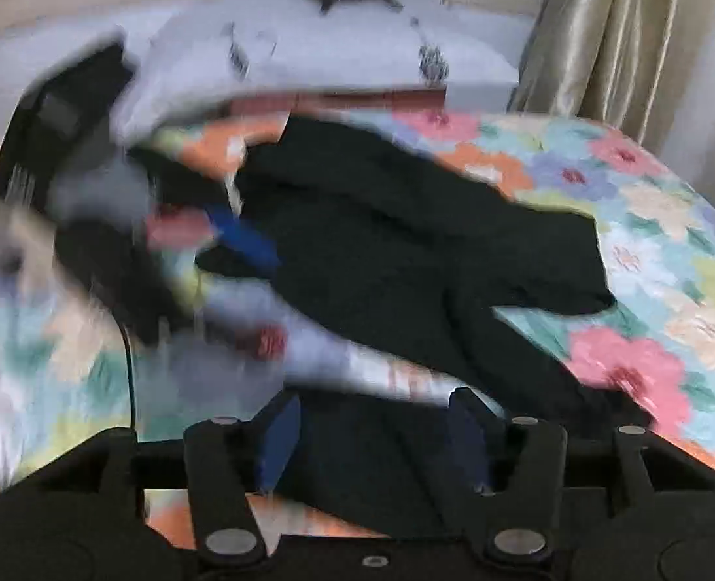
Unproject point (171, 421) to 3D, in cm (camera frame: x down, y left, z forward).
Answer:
(10.1, 14.6, 35.1)

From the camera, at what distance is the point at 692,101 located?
1186mm

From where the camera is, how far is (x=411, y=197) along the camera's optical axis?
53.1 cm

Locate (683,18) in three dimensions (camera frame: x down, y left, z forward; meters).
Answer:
(-0.731, -0.865, 0.931)

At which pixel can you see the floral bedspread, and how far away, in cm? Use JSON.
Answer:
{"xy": [676, 296], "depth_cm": 50.0}

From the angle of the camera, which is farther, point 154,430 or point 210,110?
point 210,110

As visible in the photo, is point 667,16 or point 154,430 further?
point 667,16

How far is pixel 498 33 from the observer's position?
1.10 meters

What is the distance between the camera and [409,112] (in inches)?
31.18

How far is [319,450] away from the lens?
0.32 meters

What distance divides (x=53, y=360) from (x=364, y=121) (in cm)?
56.9

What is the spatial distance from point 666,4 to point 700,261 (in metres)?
0.78

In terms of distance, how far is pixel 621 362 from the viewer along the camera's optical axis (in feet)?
1.38

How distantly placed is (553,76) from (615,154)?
339 millimetres

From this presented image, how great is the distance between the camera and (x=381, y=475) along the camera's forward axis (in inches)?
12.12

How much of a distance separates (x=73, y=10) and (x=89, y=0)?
0.143 feet

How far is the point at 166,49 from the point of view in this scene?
718mm

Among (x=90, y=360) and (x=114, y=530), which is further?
(x=90, y=360)
